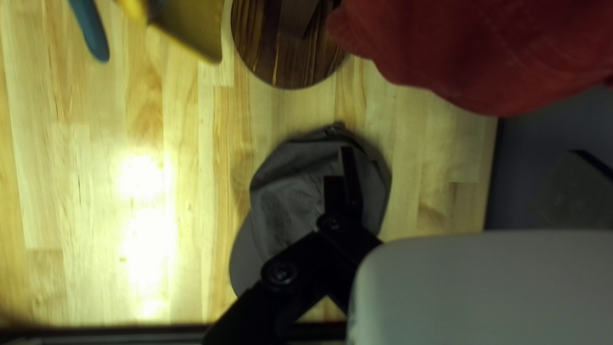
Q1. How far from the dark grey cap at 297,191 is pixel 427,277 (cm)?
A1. My estimate is 34.5 centimetres.

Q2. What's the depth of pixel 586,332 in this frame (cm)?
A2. Maybe 5.7 centimetres.

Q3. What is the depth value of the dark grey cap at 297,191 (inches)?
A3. About 16.2 inches.

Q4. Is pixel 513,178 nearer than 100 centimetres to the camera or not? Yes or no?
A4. Yes

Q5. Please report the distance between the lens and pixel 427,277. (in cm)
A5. Around 6.8 centimetres.

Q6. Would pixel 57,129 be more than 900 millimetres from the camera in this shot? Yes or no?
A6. No

